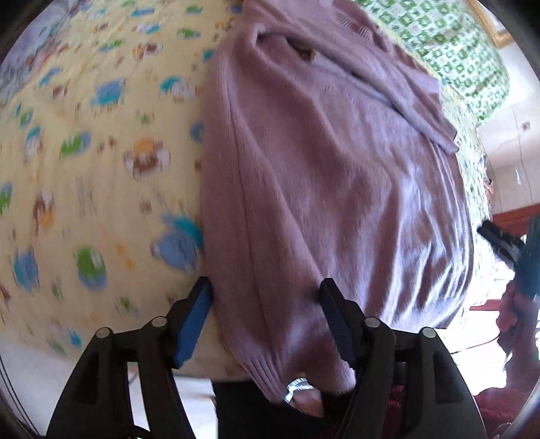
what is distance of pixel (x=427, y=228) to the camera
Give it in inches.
7.7 inches
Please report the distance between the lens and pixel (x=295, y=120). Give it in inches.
5.7 inches
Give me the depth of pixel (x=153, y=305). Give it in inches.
4.1 inches
